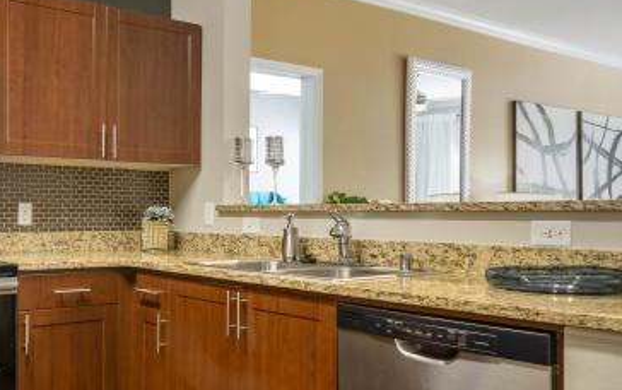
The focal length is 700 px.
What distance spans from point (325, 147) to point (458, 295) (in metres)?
2.82

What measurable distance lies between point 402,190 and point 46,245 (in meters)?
2.64

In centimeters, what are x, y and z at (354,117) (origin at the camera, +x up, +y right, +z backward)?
(51, 26, -482)

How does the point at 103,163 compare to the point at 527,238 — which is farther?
the point at 103,163

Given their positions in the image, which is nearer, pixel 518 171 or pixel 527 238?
pixel 527 238

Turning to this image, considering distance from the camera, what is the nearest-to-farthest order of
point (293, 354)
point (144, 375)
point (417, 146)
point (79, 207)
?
point (293, 354) < point (144, 375) < point (79, 207) < point (417, 146)

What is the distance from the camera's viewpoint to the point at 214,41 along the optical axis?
357 cm

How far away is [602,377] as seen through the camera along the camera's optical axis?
1521mm

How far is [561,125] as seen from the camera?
21.6ft

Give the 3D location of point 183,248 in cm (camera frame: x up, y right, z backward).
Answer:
(-28, -68, -362)

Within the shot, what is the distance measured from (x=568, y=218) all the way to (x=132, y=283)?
171 centimetres

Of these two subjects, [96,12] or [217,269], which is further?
[96,12]

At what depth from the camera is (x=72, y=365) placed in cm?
276

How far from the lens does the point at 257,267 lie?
10.0 ft

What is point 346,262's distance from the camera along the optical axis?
2.73 metres

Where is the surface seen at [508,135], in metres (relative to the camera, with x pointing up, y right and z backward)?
(0.46, 1.54, -6.06)

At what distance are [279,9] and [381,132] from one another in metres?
1.13

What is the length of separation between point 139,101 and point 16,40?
66cm

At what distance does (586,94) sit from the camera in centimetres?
702

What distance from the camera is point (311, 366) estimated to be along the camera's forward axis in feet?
6.93

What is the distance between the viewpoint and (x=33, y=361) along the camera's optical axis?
2635 mm

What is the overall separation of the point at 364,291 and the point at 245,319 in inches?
21.6

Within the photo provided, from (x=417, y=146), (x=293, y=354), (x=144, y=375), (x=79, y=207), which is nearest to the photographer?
(x=293, y=354)
